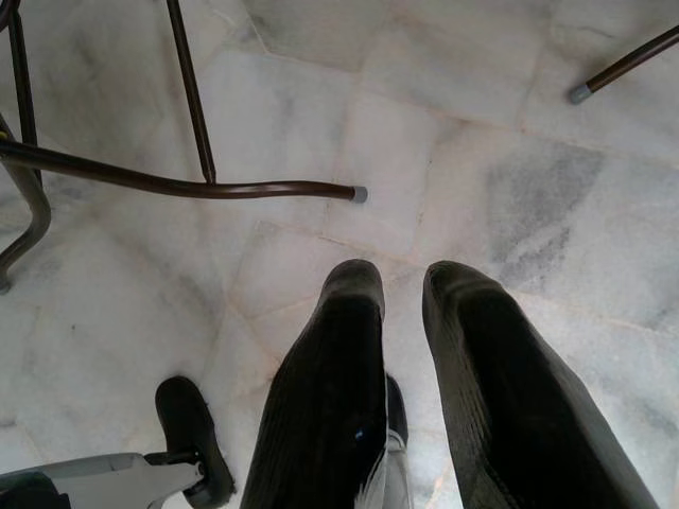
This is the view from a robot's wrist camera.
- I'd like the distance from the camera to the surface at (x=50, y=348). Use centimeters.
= 72.4
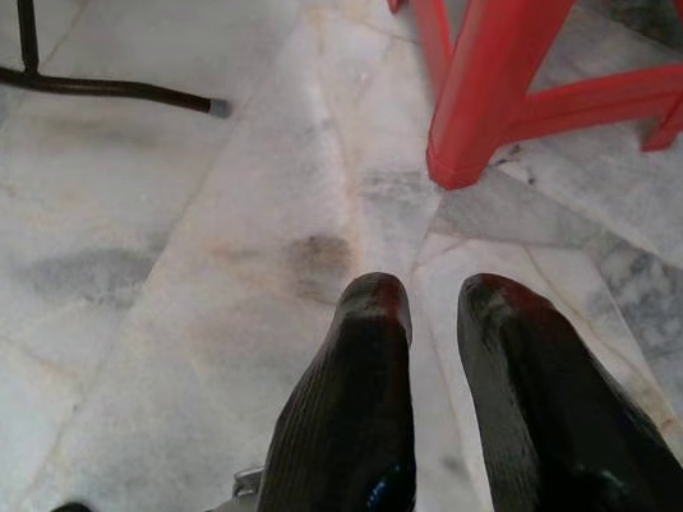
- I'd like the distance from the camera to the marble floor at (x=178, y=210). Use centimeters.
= 74.3
